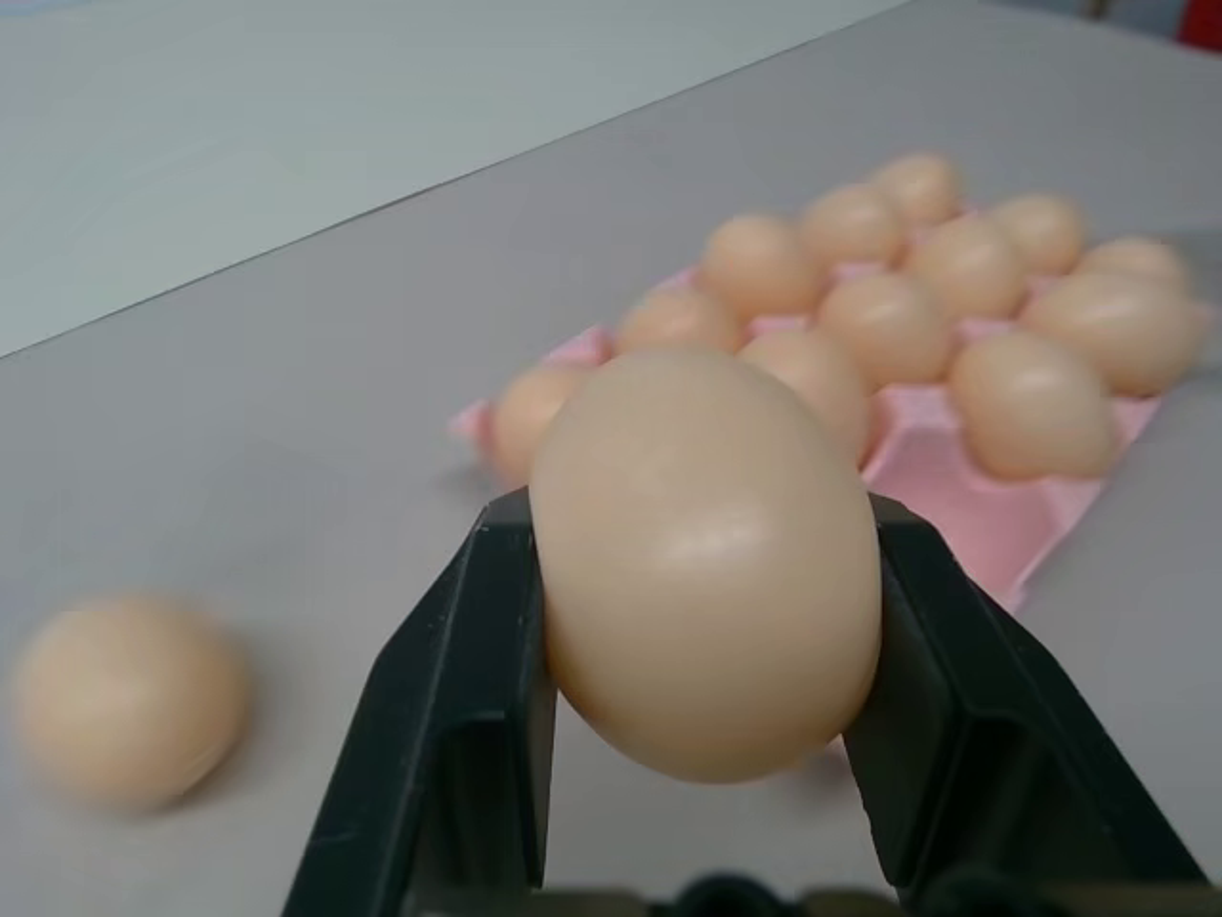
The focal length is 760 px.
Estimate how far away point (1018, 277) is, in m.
0.231
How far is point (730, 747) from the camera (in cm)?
7.0
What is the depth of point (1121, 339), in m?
0.206
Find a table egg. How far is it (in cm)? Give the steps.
Location: (126, 700)
Edges: (134, 597), (134, 810)
Apparent size = 810 - 597 = 213 px
Actual size: about 4.1 cm
Depth = focal length * actual size / apparent size = 760 * 4.1 / 213 = 14.6 cm
